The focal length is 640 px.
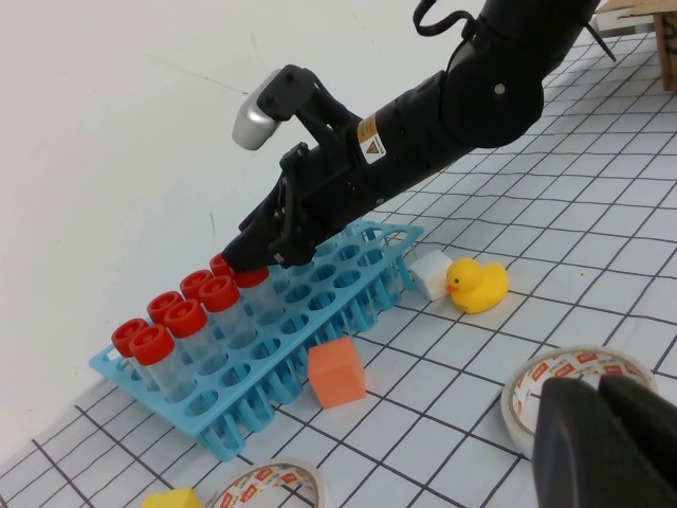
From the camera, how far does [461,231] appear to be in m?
0.652

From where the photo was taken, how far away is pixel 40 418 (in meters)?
0.612

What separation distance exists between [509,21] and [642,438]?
1.097 ft

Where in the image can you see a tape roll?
(577, 373)

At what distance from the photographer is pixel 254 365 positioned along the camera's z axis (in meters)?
0.490

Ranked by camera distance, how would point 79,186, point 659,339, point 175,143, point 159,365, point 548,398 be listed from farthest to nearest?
point 175,143
point 79,186
point 159,365
point 659,339
point 548,398

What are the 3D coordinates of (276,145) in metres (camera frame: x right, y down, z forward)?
(-0.076, -0.135, 0.761)

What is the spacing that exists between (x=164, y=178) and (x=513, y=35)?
0.406 metres

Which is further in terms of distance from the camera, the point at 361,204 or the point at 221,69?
the point at 221,69

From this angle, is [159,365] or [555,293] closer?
[159,365]

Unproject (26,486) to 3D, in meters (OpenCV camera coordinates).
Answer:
(-0.263, 0.190, 0.544)

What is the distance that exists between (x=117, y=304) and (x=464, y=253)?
34.8 centimetres

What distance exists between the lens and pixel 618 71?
2.858 feet

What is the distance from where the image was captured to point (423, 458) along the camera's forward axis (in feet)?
1.368

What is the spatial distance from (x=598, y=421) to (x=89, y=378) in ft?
2.048

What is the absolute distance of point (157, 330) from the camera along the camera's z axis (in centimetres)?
47.8

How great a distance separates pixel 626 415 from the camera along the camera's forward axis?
0.096 meters

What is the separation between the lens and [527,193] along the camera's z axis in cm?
67.1
